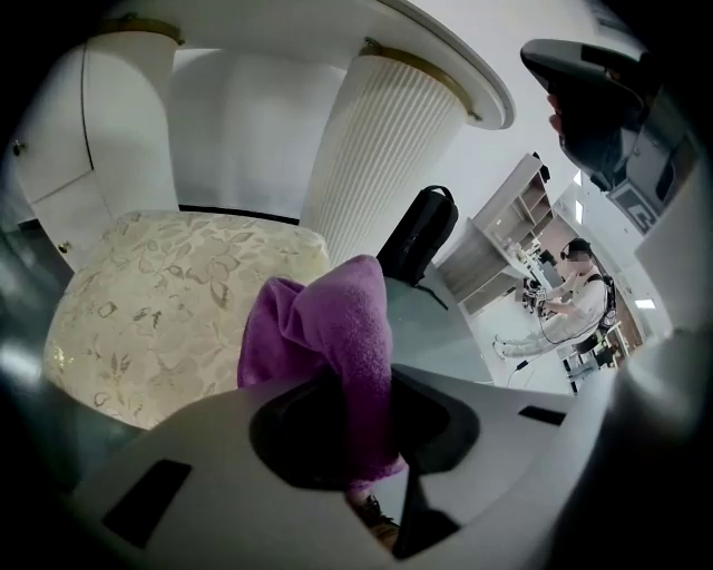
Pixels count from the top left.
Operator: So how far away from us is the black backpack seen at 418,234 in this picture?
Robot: 727 millimetres.
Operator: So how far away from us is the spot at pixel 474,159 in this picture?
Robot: 661 millimetres.
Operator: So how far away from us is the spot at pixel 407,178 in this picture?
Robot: 313 millimetres.
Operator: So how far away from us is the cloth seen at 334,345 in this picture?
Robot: 83 millimetres.
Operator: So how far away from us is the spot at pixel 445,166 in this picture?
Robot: 695 millimetres.
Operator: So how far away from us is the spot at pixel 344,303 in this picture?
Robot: 90 millimetres.
